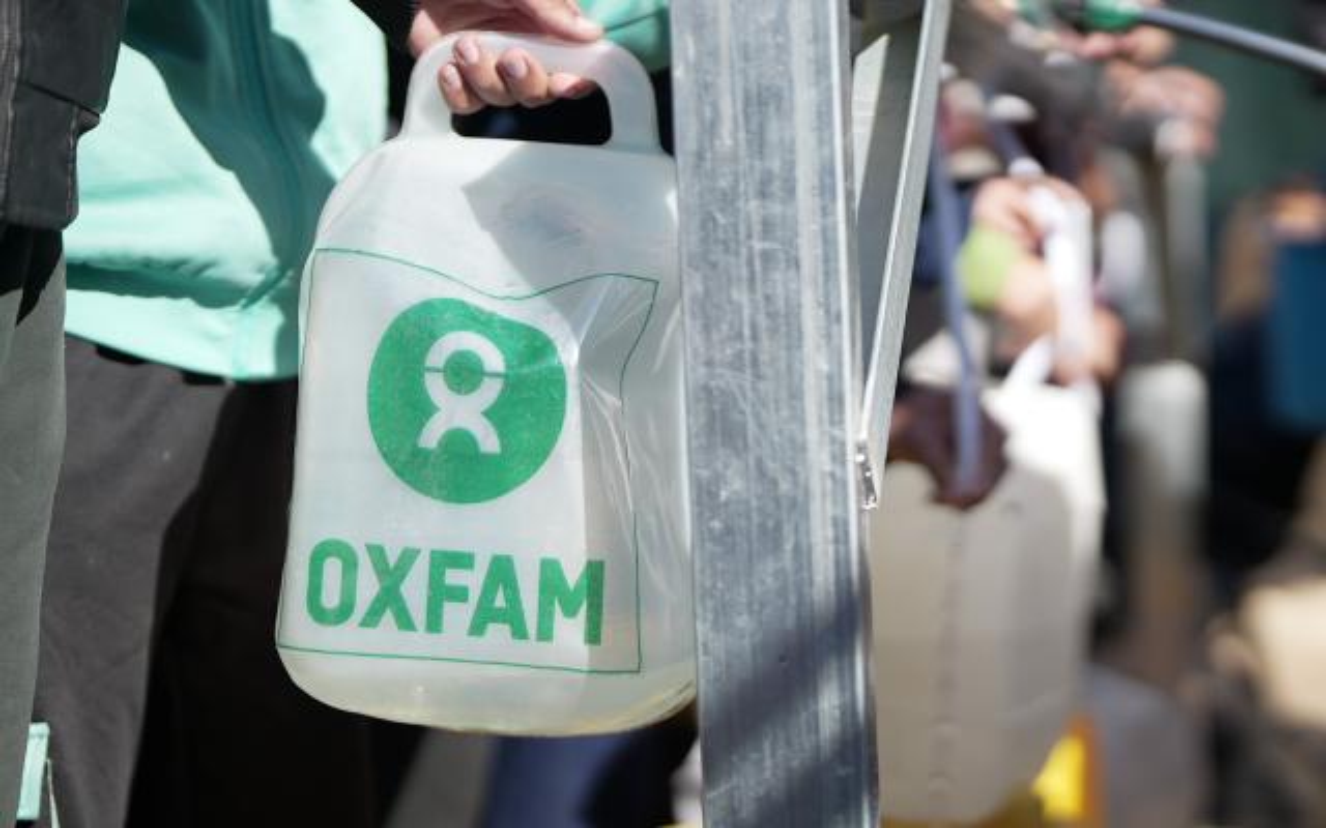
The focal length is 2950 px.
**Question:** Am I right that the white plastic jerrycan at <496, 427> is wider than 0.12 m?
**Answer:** Yes

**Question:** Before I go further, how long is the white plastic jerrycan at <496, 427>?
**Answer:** 0.33 m

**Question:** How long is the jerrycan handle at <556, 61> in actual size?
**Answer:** 0.12 m

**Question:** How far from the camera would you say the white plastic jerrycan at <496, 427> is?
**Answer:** 1.42 m

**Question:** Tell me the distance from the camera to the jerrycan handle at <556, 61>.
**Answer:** 1.49 m

